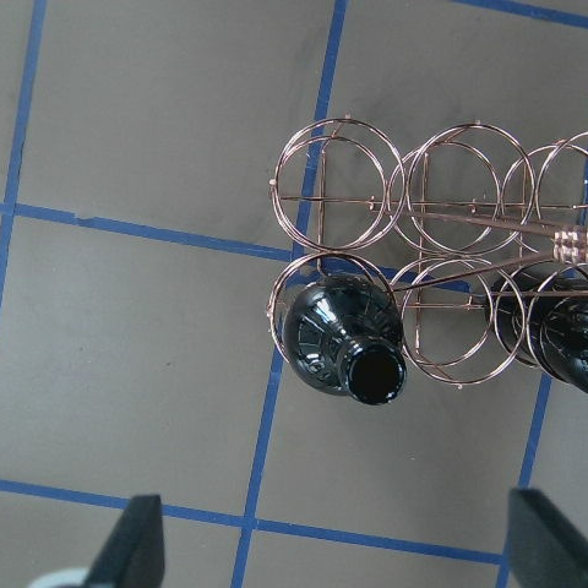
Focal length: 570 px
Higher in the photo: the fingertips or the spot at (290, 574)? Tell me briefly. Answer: In the photo, the fingertips appear higher than the spot at (290, 574).
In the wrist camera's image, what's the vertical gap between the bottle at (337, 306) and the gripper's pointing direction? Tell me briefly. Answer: 3.6 cm up.
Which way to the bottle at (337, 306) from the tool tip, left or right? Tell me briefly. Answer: From what I can see, right.
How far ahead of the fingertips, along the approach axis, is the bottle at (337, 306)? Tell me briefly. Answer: Looks like 16.8 cm.
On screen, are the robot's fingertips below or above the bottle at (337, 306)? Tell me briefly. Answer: The robot's fingertips appear below the bottle at (337, 306) in the image.
